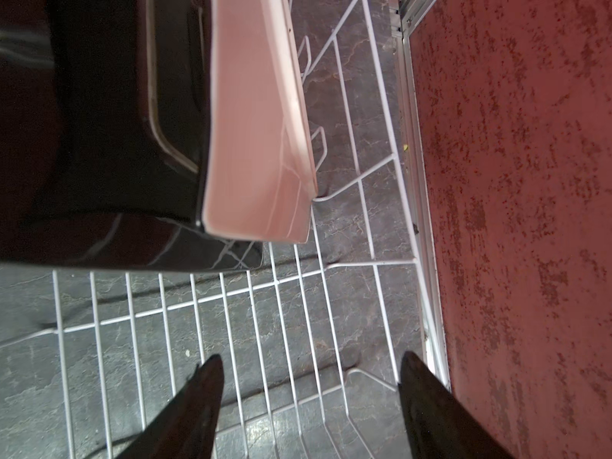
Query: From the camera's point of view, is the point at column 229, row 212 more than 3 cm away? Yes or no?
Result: yes
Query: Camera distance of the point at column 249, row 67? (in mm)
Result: 80 mm
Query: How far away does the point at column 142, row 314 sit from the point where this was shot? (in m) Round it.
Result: 0.24 m
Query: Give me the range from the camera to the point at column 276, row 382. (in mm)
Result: 268 mm
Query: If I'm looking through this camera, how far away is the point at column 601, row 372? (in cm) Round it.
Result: 22 cm
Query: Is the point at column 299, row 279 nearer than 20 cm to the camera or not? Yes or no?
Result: no
